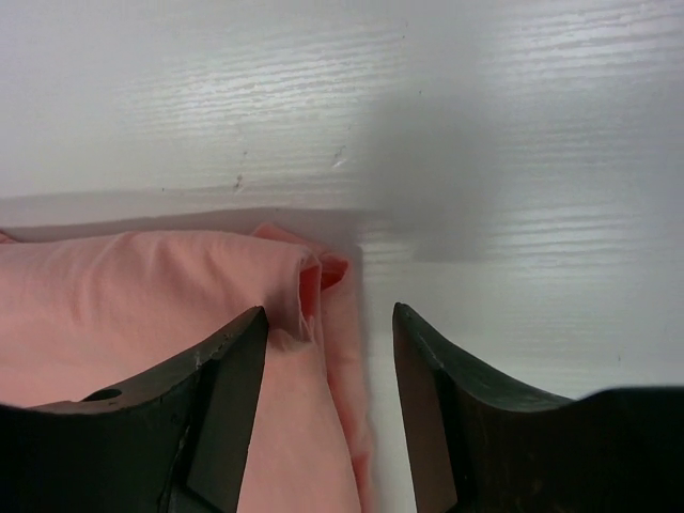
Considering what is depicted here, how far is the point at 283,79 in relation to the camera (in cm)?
14.9

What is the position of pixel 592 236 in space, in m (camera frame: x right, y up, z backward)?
(0.089, 0.008, -0.150)

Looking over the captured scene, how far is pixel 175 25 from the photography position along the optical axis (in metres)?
0.149

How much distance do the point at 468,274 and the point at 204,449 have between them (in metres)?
0.118

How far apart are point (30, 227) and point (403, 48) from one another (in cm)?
19.6

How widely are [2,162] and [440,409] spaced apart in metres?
0.223

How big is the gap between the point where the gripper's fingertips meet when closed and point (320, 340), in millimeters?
22

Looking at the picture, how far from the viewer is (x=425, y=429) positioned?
9.1 centimetres

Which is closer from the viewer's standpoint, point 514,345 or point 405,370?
point 405,370

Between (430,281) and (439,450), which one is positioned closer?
(439,450)

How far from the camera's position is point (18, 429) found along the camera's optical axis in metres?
0.041

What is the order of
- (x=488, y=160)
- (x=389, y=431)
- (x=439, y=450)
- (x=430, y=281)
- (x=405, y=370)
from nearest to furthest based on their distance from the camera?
1. (x=439, y=450)
2. (x=405, y=370)
3. (x=488, y=160)
4. (x=430, y=281)
5. (x=389, y=431)

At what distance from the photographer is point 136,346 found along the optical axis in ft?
0.530

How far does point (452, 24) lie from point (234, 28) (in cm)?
7.3

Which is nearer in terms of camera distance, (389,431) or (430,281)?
(430,281)

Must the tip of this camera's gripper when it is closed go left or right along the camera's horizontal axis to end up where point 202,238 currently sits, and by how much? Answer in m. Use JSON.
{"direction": "left", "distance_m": 0.048}

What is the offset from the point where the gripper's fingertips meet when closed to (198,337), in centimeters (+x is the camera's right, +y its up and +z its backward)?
(-4.9, -1.0, -0.8)

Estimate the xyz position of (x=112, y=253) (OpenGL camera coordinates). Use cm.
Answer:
(-9.0, 0.2, -16.3)

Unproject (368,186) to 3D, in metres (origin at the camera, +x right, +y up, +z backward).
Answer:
(0.009, 0.028, -0.160)

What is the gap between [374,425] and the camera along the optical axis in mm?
214

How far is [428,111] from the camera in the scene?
0.471 feet

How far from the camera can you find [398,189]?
0.158 metres

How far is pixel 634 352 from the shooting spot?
0.542 ft

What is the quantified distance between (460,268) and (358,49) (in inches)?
3.47

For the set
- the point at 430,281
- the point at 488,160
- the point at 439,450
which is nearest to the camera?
the point at 439,450

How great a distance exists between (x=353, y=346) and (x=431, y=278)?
0.047m

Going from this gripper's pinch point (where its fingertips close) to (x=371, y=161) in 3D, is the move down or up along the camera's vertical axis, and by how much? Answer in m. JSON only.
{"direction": "up", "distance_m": 0.055}
